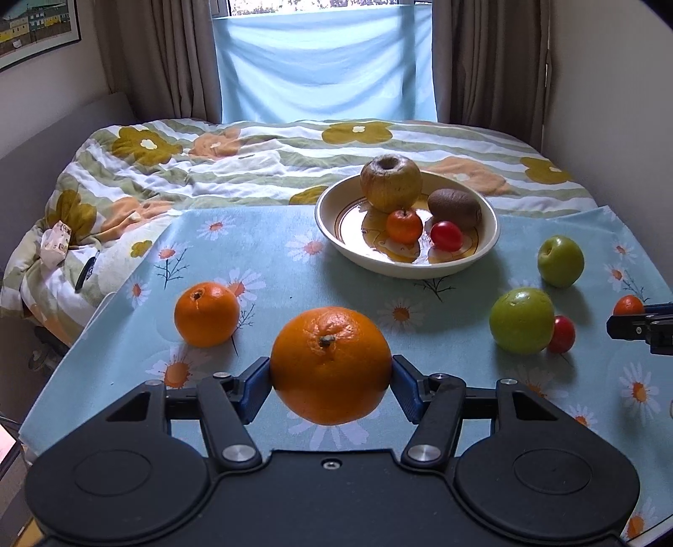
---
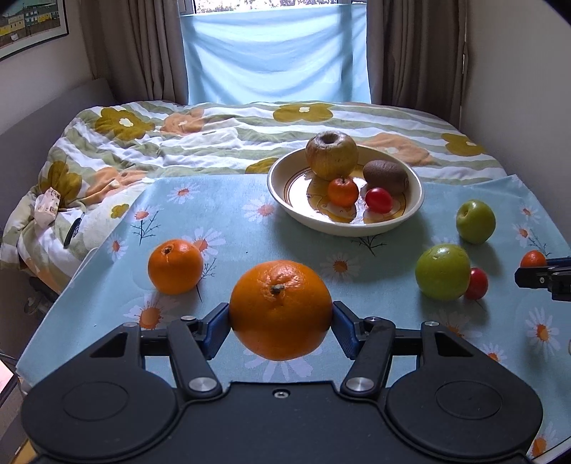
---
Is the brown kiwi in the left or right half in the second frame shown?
right

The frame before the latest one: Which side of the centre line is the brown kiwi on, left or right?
right

